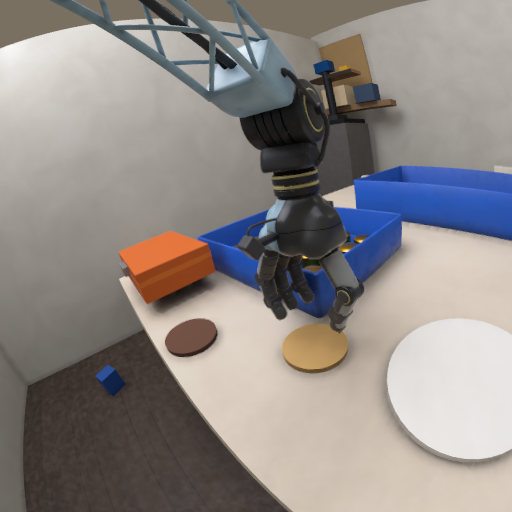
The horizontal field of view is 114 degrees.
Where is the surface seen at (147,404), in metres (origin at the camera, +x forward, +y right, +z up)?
(1.174, -0.599, -0.819)

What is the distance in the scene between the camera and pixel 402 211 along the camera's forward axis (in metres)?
0.837

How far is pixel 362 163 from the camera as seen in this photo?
235.7 centimetres

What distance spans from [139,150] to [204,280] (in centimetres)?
137.8

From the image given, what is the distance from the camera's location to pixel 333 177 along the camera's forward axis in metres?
2.460

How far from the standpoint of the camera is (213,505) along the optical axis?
0.643 metres

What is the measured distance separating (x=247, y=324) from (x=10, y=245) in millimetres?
1741

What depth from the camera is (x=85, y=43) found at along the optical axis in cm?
110.3

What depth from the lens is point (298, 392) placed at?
12.91 inches

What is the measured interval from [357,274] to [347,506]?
43.8 cm

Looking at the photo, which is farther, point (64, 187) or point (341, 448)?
point (64, 187)

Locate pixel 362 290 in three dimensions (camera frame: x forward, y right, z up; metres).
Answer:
(0.305, 0.135, -0.044)

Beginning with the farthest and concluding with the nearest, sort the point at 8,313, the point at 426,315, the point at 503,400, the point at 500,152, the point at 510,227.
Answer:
the point at 500,152 > the point at 8,313 > the point at 510,227 > the point at 426,315 > the point at 503,400

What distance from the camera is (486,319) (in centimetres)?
33.0

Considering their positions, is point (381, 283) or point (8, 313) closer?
point (381, 283)

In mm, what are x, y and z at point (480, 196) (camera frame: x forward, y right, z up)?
(576, 703, 186)

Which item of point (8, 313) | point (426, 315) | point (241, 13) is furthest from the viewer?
point (8, 313)

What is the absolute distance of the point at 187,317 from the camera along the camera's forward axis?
0.565m

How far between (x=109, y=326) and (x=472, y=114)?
3627 mm

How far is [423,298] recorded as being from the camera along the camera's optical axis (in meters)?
0.444

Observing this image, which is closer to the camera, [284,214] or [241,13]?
[241,13]

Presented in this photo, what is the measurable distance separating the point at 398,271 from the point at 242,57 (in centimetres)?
56.7

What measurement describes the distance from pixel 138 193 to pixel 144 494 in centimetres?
179.3
